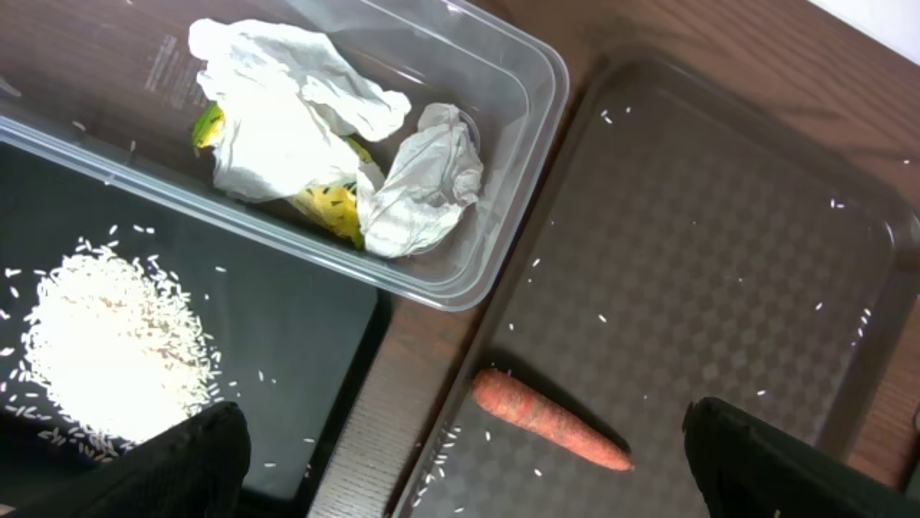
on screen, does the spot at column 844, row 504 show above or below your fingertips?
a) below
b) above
a
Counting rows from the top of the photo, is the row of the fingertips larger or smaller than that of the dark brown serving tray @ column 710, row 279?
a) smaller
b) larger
b
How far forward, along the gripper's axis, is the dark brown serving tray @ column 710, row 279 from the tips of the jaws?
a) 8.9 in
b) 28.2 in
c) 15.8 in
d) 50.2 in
a
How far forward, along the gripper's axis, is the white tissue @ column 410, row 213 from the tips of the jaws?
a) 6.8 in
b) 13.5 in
a
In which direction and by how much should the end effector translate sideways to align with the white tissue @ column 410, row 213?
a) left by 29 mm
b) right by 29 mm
a
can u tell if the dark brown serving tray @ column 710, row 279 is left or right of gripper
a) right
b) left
a
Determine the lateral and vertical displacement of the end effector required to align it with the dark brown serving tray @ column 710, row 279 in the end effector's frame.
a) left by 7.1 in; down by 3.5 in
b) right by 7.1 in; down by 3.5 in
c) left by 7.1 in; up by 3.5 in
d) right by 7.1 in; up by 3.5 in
b
